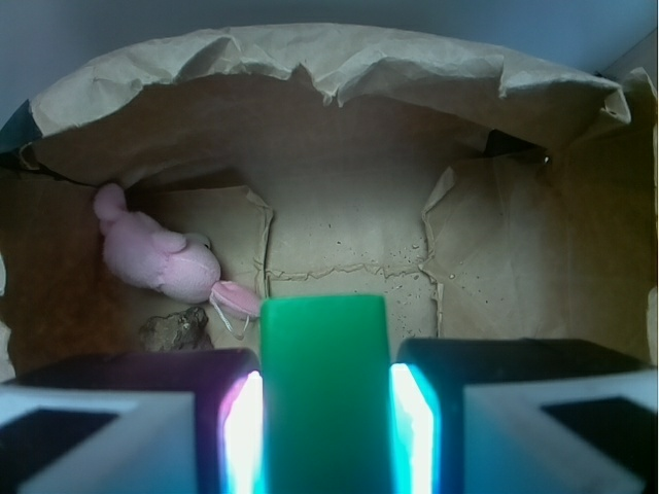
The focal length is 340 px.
Let me know the depth of the pink plush bunny located at (153, 257). (in mm)
=> 182 mm
Of the point at (183, 280) and the point at (362, 262), is the latter farther from the camera?
=> Yes
Is the point at (150, 66) out past 200 mm from the camera?
=> No
Compute the norm of the vector from the pink plush bunny located at (153, 257) to the point at (150, 66). (in mm)
=> 110 mm
Find the depth of the point at (540, 84). (in mm)
=> 94 mm
Does the point at (538, 297) fall at a range of less than 300 mm from the camera?
=> Yes
In this picture, how far from the camera is the point at (153, 258) in mm?
=> 182 mm
So how far is the point at (153, 258) from the point at (301, 241) in mm?
=> 89 mm
